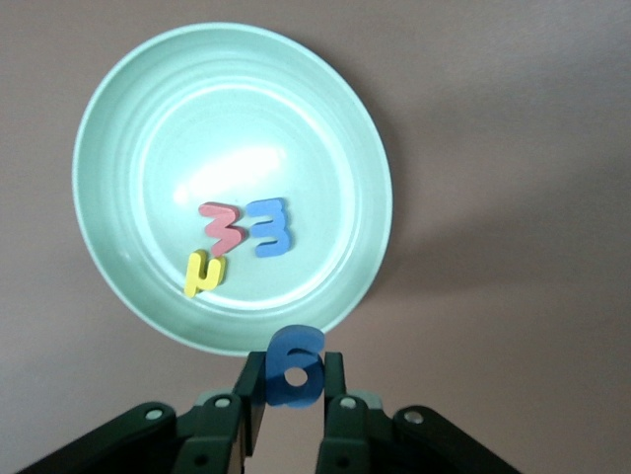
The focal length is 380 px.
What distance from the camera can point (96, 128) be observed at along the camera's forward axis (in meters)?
0.234

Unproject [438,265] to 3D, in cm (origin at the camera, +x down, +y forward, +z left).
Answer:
(1.5, 24.6, -7.7)

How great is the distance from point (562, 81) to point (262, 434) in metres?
0.315

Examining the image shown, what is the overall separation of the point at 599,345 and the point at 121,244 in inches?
12.72

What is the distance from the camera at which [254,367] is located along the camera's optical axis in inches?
5.70

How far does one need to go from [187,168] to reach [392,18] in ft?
0.504

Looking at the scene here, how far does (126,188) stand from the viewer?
0.834ft

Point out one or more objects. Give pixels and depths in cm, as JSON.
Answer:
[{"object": "green plate", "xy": [159, 129], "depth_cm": 24.4}]

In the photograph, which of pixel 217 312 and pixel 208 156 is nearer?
pixel 208 156

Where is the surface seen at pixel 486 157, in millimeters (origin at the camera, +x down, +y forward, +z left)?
(-50, 226, -100)

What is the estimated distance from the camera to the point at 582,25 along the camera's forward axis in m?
0.203

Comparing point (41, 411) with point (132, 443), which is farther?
point (41, 411)

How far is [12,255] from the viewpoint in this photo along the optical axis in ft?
0.958

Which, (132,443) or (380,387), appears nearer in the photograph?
(132,443)

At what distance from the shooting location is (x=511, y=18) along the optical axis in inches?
8.12

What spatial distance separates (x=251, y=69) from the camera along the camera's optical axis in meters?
0.221

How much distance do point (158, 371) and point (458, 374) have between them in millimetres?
227

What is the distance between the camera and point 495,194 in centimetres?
23.0
